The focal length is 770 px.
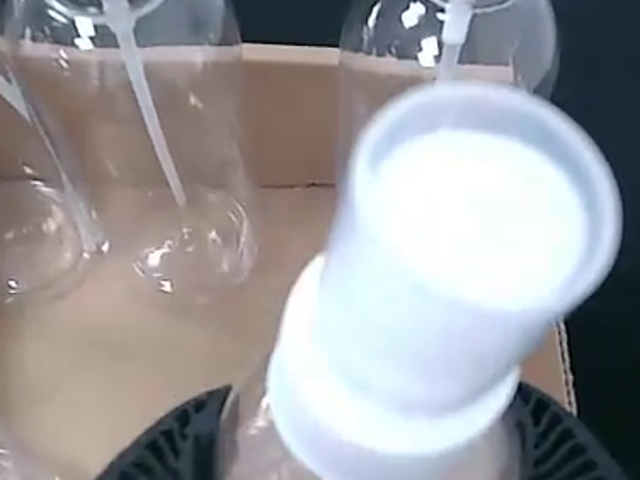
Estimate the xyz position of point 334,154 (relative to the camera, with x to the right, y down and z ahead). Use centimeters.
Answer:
(0.4, -2.4, 21.4)

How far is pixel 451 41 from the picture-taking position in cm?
12.9

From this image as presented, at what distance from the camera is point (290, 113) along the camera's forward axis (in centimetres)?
20.0

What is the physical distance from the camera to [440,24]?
12.8 centimetres

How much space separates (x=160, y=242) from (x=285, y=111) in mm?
45

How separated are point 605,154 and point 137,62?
0.151 m

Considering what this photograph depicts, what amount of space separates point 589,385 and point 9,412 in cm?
14.6

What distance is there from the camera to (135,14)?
0.128 meters

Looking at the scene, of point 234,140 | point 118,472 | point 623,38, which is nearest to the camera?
point 118,472

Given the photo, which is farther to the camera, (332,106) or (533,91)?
(332,106)

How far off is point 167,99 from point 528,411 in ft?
0.273

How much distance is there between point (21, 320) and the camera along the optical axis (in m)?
0.205

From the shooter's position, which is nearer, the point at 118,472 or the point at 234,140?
the point at 118,472

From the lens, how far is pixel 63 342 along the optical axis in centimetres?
20.2

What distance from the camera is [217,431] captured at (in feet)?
0.379

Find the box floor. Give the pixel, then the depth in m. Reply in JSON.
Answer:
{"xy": [113, 351], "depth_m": 0.200}

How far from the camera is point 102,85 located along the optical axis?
0.139 m

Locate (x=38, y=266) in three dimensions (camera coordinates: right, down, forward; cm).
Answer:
(-7.2, 0.7, 20.5)
